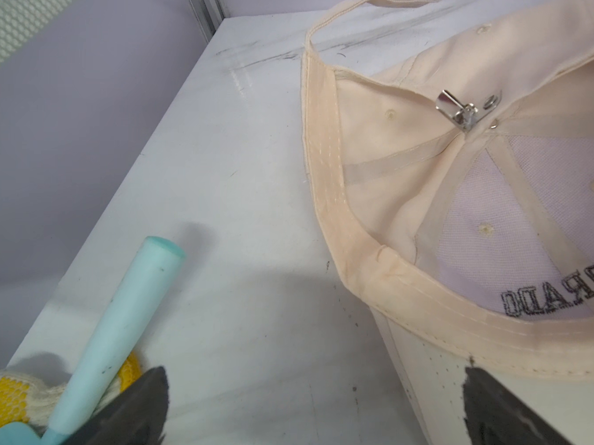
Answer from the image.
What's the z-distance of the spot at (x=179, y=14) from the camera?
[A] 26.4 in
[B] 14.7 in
[B] 14.7 in
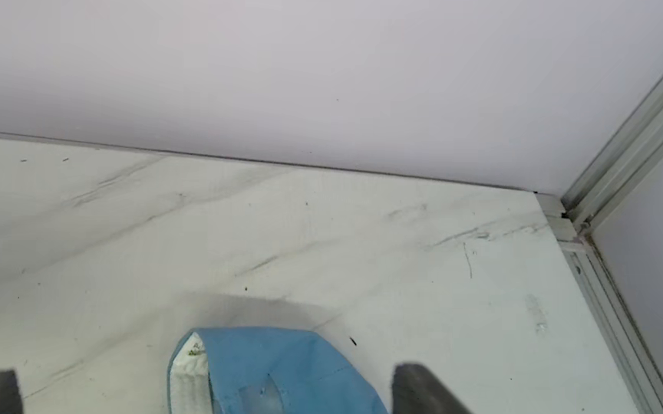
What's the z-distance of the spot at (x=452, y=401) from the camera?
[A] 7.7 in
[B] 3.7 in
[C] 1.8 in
[B] 3.7 in
